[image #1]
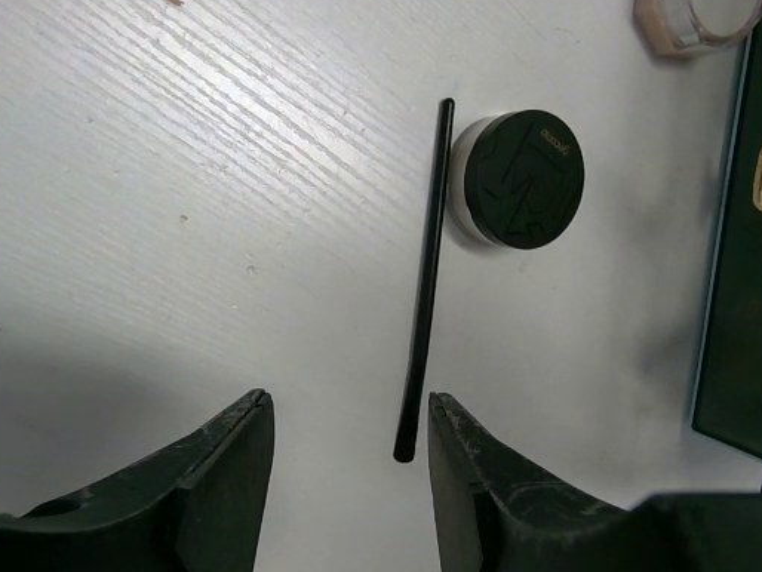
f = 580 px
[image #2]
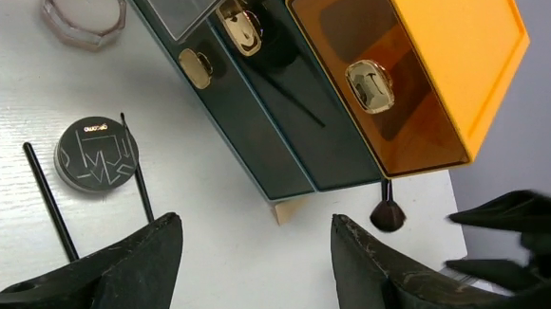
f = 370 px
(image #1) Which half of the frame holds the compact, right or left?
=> right
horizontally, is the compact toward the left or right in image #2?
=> left
